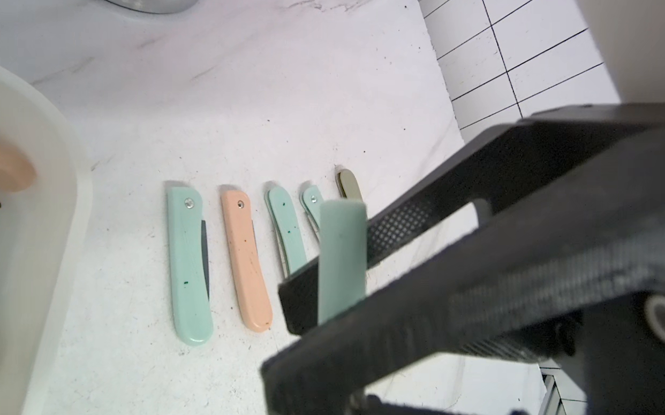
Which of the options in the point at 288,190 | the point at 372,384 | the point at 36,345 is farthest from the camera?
the point at 288,190

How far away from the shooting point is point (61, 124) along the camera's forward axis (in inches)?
5.89

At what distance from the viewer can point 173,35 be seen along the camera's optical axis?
27.9 centimetres

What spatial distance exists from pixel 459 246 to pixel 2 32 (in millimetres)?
265

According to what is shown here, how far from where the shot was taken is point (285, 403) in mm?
65

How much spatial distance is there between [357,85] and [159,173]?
29.0cm

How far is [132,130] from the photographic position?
0.237 meters

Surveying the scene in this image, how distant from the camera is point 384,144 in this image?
1.530 ft

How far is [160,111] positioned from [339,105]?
0.701 ft

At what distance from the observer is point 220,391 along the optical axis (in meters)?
0.235

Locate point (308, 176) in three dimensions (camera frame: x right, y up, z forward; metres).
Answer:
(-0.022, 0.028, 0.348)

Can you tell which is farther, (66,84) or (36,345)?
(66,84)

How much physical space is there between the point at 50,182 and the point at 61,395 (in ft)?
0.326

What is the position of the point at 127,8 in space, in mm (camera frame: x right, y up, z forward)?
(-147, 133, 255)

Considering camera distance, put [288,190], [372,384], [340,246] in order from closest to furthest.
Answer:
[372,384] → [340,246] → [288,190]

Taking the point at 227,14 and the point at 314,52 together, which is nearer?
the point at 227,14

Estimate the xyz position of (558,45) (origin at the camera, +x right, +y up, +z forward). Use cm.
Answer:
(37.4, 25.2, 60.3)

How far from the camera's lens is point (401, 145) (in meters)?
0.497

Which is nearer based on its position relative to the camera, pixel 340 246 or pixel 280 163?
pixel 340 246

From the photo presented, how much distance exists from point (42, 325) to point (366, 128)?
1.216 feet

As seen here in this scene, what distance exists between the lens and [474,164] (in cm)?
9.6

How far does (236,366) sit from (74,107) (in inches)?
7.31

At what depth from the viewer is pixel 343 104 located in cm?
42.2
